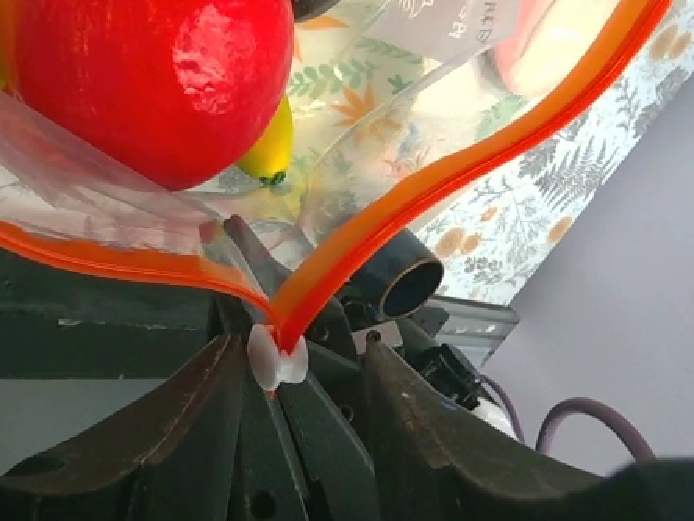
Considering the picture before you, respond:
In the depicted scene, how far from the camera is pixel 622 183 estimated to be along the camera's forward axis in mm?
819

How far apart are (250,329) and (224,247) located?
22mm

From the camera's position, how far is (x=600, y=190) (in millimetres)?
836

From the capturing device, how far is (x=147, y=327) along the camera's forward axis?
1.516 ft

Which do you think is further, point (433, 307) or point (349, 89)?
point (433, 307)

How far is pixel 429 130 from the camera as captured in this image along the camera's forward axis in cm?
50.9

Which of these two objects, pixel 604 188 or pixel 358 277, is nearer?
pixel 358 277

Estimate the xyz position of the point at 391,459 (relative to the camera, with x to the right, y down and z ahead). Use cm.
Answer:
(0.8, 3.5, 10.8)

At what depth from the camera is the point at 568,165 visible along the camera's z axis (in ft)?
2.305

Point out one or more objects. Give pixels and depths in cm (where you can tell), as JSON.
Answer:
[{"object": "white slider", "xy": [277, 359], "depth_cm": 15.2}, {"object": "orange zipper", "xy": [508, 135]}, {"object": "red apple", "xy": [147, 35]}]

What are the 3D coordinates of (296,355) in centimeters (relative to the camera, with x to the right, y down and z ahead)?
(-1.3, 2.5, 15.8)

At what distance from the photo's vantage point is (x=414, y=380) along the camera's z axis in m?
0.109

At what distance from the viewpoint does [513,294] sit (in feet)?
2.752

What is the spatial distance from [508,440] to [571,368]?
814 mm

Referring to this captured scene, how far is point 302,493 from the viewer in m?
0.172

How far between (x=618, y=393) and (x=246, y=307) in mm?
760

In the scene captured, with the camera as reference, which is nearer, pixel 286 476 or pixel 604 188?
pixel 286 476

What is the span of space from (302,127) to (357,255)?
0.880 feet
